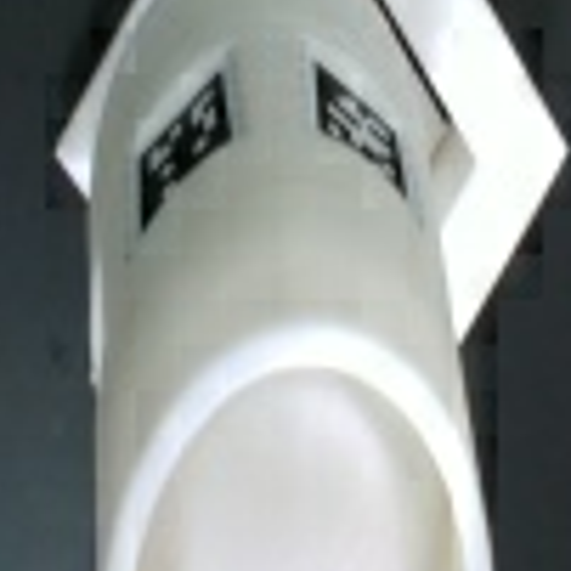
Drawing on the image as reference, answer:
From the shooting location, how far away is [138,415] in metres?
0.141

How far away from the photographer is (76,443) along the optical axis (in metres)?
0.303

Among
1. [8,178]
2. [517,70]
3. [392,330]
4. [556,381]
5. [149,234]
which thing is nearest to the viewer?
[392,330]

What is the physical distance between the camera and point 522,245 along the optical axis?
30.2 cm

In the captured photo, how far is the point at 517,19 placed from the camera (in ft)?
0.936

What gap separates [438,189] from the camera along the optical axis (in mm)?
276

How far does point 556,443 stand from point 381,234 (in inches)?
7.41

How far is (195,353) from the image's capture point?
0.450 feet

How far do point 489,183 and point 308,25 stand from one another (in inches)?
3.87

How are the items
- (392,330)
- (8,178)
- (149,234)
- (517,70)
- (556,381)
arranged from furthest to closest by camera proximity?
(556,381)
(8,178)
(517,70)
(149,234)
(392,330)

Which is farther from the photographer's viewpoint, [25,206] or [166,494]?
[25,206]

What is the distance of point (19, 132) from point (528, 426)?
181 millimetres

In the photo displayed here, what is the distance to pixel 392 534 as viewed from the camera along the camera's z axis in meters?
0.156

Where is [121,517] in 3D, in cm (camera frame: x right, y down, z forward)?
(-2.4, 1.9, 13.6)

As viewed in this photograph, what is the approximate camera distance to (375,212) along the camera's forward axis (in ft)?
0.511

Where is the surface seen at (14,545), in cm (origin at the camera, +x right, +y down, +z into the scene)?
(-9.1, 4.9, 30.9)

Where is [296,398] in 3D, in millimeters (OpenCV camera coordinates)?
(2, 11, 153)

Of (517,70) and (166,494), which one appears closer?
(166,494)

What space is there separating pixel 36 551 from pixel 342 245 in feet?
0.641

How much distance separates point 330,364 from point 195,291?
0.081 feet

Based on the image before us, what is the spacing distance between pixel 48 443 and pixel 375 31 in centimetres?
15.4

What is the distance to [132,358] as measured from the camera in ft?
0.492

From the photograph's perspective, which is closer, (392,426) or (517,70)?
(392,426)
